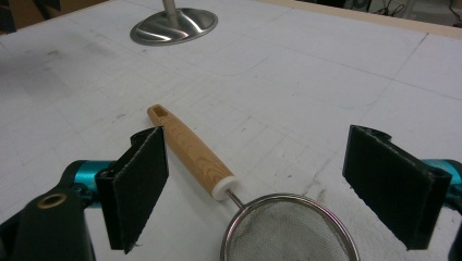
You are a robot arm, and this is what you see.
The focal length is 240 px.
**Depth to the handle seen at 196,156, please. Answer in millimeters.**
166 mm.

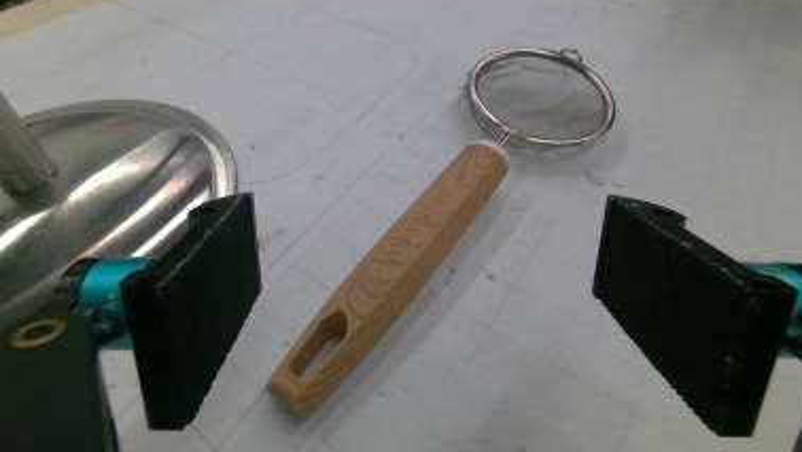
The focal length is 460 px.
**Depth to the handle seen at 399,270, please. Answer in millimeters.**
150 mm.

